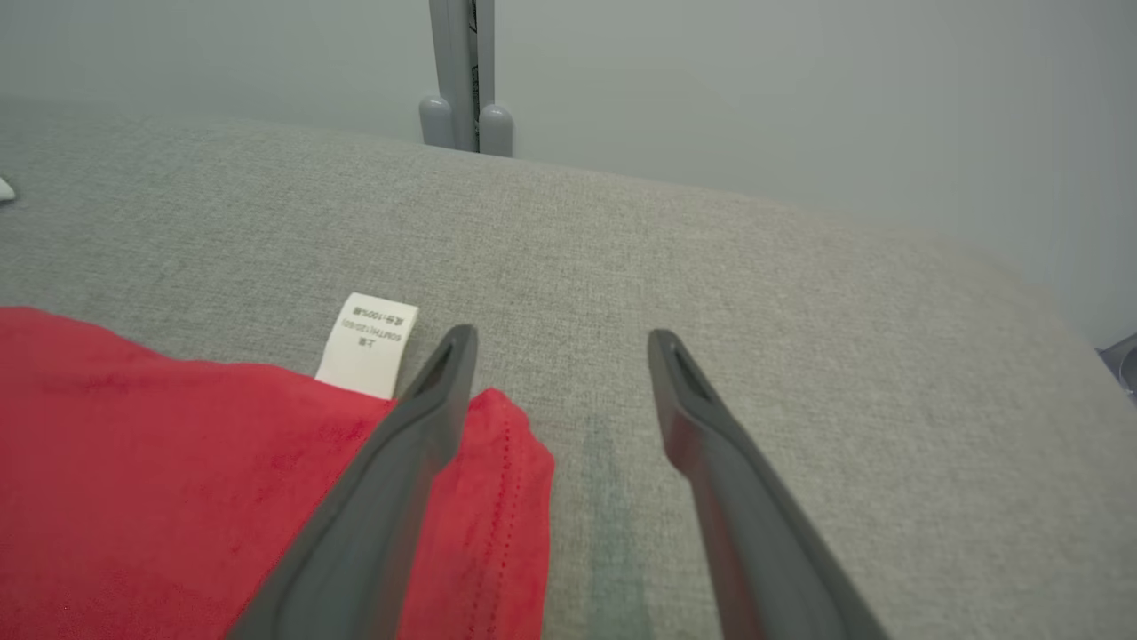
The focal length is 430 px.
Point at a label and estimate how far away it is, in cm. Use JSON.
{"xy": [368, 345], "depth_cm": 13.8}
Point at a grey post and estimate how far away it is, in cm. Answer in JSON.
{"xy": [461, 81], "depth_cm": 47.7}
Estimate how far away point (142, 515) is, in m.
0.107
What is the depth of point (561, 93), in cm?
47.6
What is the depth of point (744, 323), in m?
0.185
